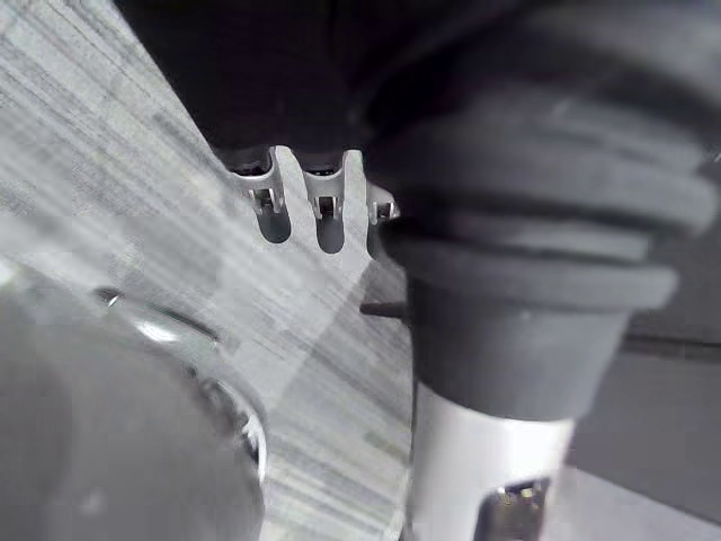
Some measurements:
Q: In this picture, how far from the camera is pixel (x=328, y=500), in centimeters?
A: Roughly 69.1 centimetres.
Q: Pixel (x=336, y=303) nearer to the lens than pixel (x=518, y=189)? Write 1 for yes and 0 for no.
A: 0
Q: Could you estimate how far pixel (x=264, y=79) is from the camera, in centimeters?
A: Maybe 7.5 centimetres.
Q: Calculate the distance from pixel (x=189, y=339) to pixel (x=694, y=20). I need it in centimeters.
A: ~61.0 centimetres
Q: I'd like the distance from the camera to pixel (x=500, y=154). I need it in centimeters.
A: That's 4.8 centimetres.
